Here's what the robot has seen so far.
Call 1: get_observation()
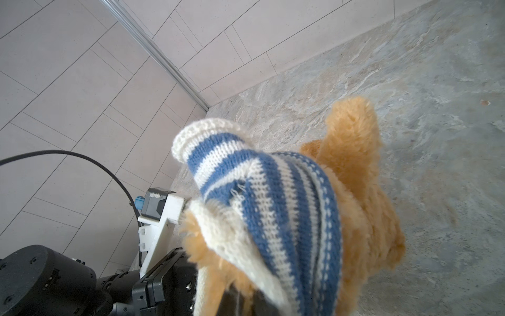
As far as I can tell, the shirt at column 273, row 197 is 0.066 m from the camera.
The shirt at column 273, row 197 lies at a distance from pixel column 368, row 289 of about 0.242 m.
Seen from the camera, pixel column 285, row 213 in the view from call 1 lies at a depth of 0.066 m.
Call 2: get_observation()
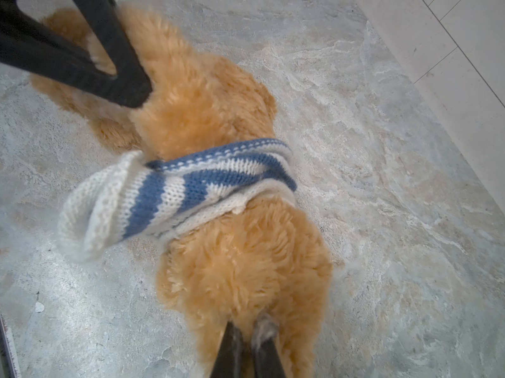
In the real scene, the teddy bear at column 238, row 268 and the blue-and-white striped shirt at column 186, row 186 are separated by 0.040 m, point to point.
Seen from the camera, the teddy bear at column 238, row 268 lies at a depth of 0.089 m.
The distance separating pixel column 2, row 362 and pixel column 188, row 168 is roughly 0.224 m.
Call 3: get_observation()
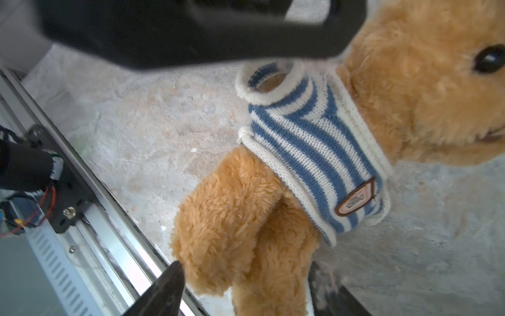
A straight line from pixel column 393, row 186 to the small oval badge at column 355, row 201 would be 0.109 m long.
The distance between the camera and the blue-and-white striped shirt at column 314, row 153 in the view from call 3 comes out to 0.122 m.
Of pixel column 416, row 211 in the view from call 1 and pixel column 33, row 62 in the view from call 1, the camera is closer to pixel column 416, row 211 in the view from call 1.
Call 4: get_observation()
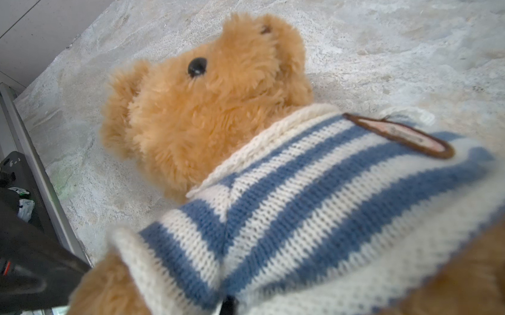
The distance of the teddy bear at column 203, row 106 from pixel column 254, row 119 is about 0.027 m.
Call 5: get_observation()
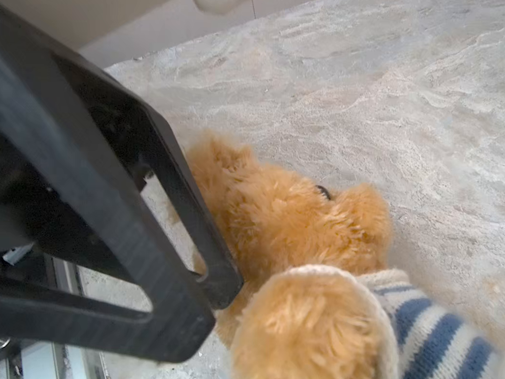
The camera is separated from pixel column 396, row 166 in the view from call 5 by 0.322 m.
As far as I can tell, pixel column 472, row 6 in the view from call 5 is 0.502 m from the camera.
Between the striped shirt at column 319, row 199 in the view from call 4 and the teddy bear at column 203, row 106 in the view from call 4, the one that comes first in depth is the striped shirt.
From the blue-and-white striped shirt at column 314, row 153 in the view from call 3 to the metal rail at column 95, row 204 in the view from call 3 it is 0.327 m.
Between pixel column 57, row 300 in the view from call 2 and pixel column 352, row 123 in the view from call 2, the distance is 0.442 m.
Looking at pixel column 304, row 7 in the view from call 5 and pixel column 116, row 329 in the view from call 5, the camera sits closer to pixel column 116, row 329 in the view from call 5.
